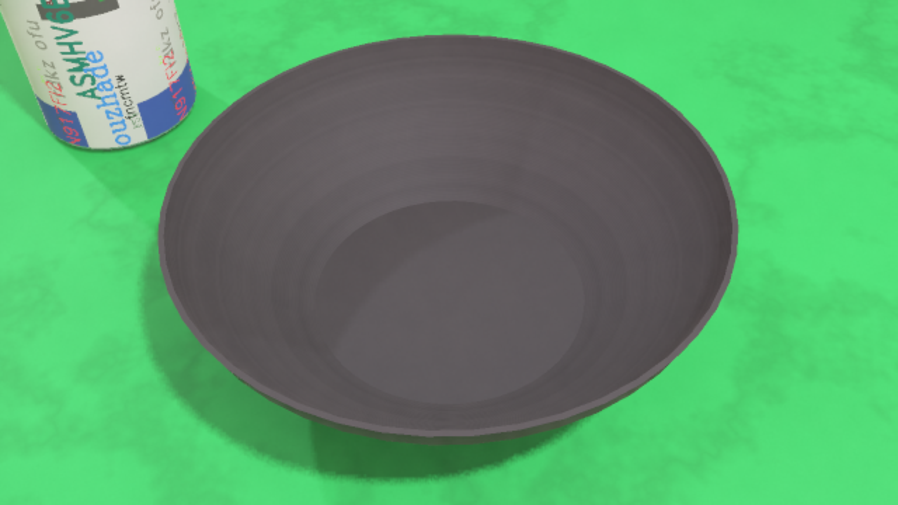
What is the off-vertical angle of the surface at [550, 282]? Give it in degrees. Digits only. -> 90
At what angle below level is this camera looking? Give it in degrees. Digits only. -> 46
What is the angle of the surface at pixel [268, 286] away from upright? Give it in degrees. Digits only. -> 49
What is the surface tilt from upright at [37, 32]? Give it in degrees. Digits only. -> 0
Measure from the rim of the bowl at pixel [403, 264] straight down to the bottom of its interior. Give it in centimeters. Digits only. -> 5
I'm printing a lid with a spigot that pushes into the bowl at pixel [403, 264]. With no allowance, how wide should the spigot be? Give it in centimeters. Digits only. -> 20
